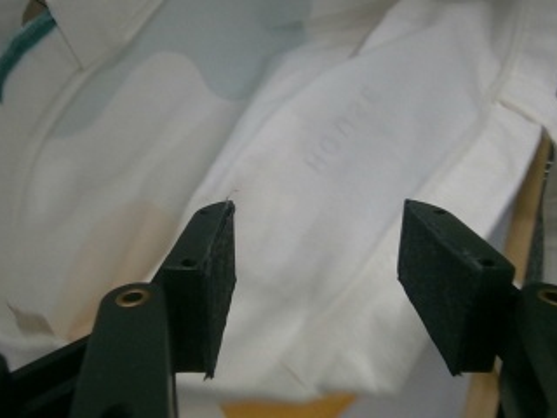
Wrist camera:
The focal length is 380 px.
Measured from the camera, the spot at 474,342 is 72 mm away.
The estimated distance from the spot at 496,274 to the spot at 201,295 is 54 mm.
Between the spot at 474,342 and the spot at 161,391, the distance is 58 mm.
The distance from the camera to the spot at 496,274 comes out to 67 mm.
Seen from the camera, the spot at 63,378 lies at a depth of 63 mm.
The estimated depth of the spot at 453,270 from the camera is 75 mm.
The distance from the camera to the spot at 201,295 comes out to 72 mm.
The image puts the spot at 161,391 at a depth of 47 mm.
